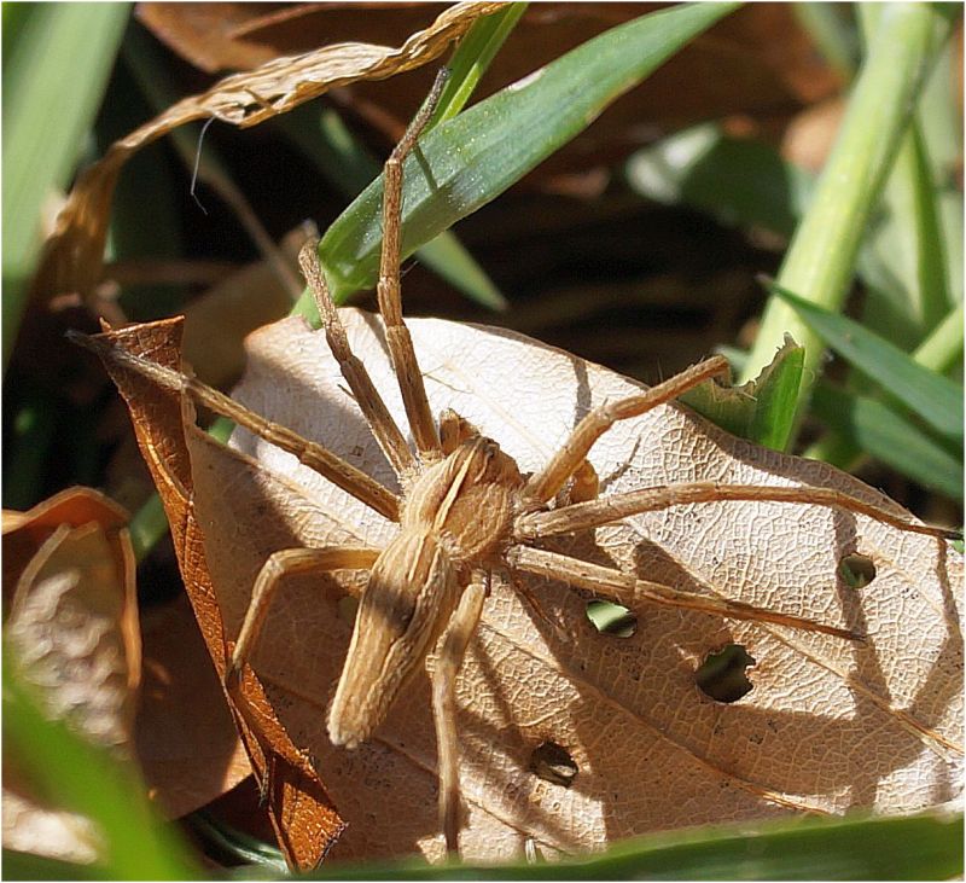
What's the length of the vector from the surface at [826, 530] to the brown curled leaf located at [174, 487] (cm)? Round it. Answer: Roughly 2 centimetres.
